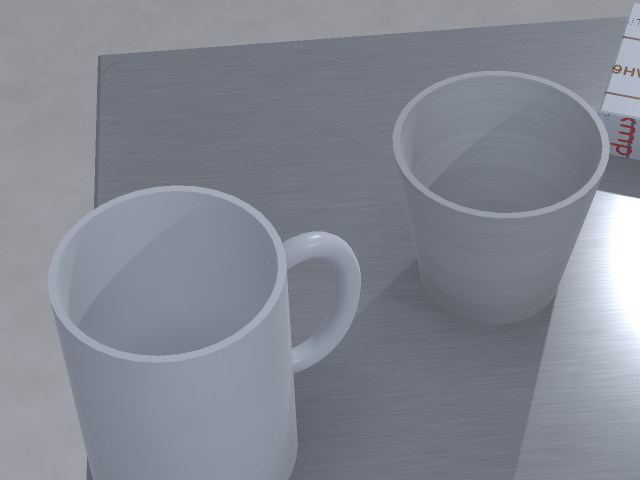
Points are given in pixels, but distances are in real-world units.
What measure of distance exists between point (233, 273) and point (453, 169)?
0.434 feet

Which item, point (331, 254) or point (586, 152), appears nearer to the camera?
point (331, 254)

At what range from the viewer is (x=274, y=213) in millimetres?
717

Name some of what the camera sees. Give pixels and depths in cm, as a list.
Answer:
- mug (180,302): 62.1 cm

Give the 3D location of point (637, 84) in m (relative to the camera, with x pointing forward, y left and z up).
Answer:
(0.732, -0.153, 0.075)

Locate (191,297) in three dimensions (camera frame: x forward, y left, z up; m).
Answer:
(0.619, 0.052, -0.023)

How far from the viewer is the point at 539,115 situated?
2.174 ft

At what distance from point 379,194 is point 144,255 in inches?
6.39

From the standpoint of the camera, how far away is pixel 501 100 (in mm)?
665

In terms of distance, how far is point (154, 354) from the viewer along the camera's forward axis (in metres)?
0.640

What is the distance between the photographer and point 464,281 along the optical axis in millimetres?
643

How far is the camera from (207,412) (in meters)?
0.542

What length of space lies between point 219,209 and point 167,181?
0.531ft

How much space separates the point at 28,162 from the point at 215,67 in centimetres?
119.0

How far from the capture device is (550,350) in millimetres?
656

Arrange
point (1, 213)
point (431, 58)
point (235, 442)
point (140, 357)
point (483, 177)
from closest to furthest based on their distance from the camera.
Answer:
point (140, 357), point (235, 442), point (483, 177), point (431, 58), point (1, 213)

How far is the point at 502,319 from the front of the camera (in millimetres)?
663

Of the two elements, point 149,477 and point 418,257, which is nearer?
point 149,477
